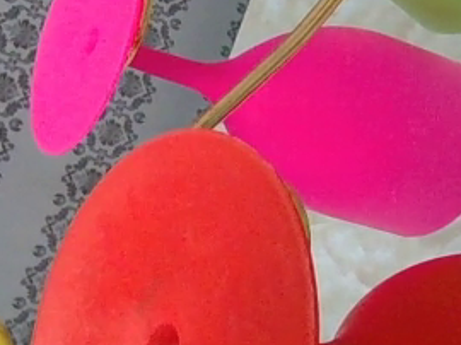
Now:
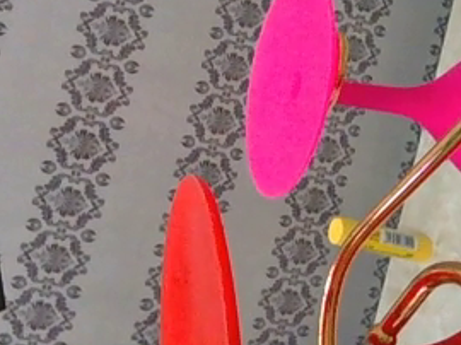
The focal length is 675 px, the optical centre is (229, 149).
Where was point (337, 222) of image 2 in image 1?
hidden
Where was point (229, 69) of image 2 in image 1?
[19, 35]
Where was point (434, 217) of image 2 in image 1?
hidden
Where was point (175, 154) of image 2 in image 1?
out of view
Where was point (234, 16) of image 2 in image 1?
out of view
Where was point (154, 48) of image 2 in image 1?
out of view
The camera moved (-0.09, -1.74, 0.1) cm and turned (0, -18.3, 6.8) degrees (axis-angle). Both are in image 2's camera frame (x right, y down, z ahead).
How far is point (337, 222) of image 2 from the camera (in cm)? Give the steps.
Same point in image 1: hidden, so can't triangulate
Depth ≈ 64.0 cm
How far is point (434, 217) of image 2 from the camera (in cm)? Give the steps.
Same point in image 1: hidden, so can't triangulate
Depth ≈ 66.8 cm
